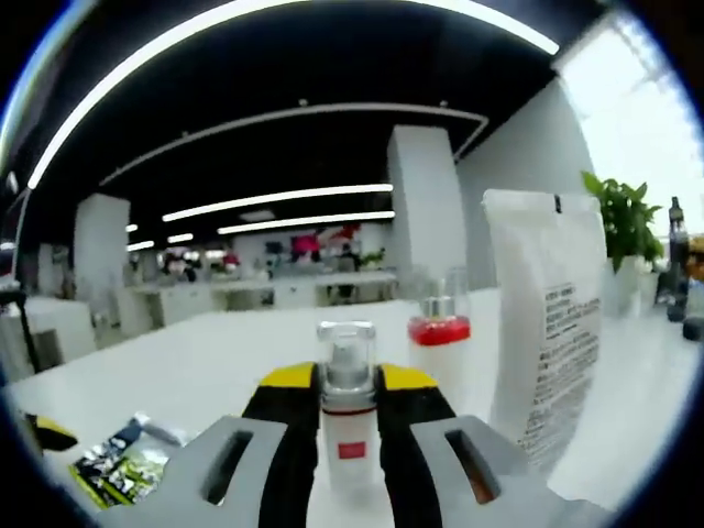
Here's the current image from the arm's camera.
- Give me the depth of the small spray bottle seen at (348,413). I need it in m. Digits only.
= 0.09
- Find the distance between the tall white pouch seen at (542,336) and the camera. I need it in m. Digits only.
= 0.04
- depth check: the red collar seen at (442,330) beyond the spot at pixel (432,189)? Write 1 for yes and 0 for no.
= 0
